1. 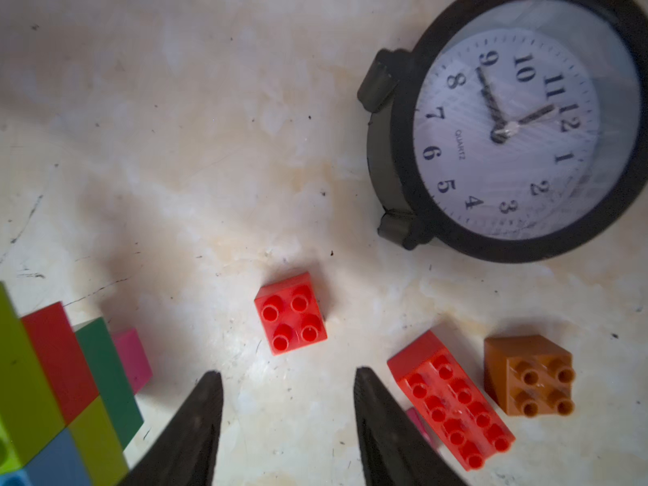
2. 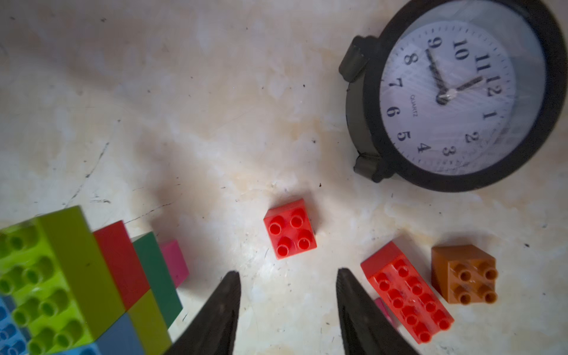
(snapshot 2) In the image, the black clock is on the right.
